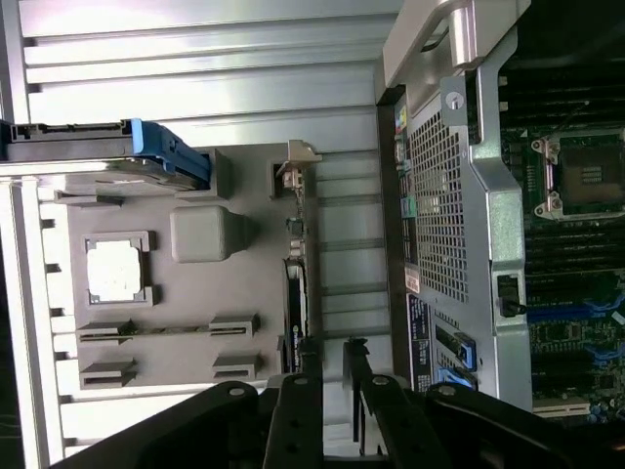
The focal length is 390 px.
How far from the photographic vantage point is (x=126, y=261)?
31.8cm

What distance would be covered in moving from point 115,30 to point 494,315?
0.374 metres

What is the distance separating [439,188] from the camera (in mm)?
235

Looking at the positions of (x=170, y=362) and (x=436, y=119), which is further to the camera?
(x=170, y=362)

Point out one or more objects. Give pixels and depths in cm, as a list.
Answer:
- case wall (444, 225): 23.1 cm
- gpu (295, 294): 26.4 cm

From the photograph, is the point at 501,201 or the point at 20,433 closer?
the point at 501,201

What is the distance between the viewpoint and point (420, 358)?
1.071ft

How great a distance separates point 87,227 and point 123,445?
30.4 cm

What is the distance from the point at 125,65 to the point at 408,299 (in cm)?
32.1

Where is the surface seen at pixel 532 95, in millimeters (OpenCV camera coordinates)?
(188, -122, 323)

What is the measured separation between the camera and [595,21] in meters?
0.257

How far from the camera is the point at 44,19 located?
33.7cm

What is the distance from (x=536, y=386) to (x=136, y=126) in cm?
36.6

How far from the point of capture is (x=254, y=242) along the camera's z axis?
33.7cm

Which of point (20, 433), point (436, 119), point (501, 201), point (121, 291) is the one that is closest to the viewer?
point (501, 201)

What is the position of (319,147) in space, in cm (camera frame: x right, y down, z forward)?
(0.7, -8.1, 33.9)

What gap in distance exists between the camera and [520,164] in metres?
0.320

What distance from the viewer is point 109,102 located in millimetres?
338
